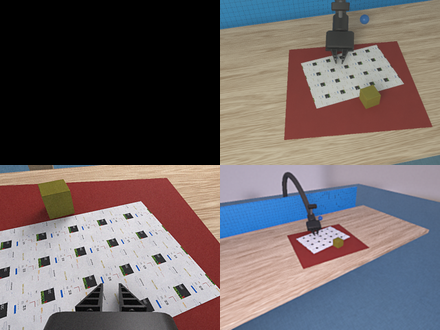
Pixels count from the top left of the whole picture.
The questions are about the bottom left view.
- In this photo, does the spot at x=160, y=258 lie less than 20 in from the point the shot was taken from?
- yes
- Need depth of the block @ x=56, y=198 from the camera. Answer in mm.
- 236 mm
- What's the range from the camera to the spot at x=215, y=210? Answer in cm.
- 28.6 cm
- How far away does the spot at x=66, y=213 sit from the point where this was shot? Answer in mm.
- 263 mm
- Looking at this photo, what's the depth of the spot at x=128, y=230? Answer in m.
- 0.244 m
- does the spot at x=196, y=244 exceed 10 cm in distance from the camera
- yes
